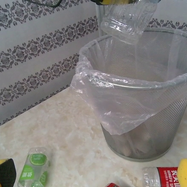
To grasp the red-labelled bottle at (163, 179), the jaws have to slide right.
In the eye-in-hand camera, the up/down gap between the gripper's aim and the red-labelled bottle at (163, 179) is 23 centimeters down.
